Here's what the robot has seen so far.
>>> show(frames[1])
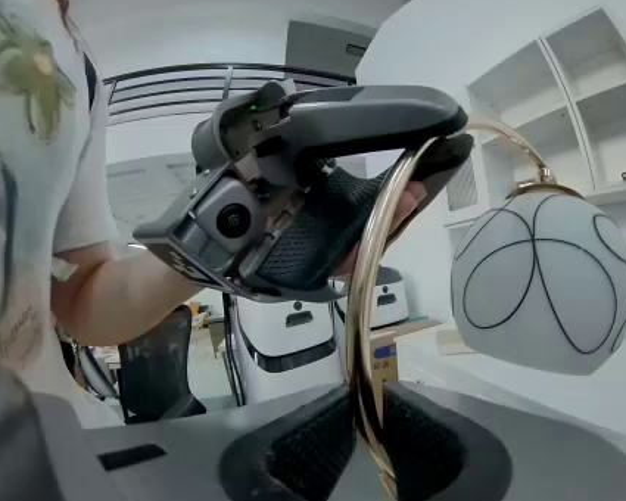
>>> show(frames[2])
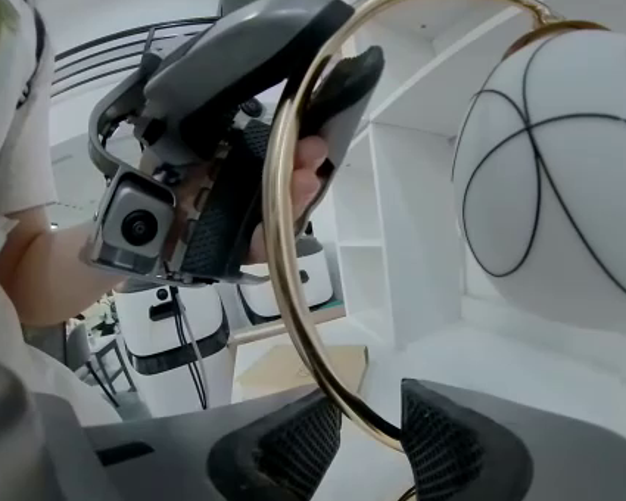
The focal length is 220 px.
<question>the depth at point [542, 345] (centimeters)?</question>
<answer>27.4</answer>
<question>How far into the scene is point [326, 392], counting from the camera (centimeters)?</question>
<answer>6.7</answer>
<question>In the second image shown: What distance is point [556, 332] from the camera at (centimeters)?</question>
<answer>25.1</answer>
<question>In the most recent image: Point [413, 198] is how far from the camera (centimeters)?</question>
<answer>45.0</answer>
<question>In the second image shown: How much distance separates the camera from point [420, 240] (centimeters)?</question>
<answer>45.8</answer>
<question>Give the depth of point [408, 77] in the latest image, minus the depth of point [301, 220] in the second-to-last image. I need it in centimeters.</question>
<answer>29.5</answer>
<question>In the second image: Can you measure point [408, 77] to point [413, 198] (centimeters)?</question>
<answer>31.1</answer>
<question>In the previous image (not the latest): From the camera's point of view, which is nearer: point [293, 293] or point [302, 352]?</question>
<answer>point [293, 293]</answer>
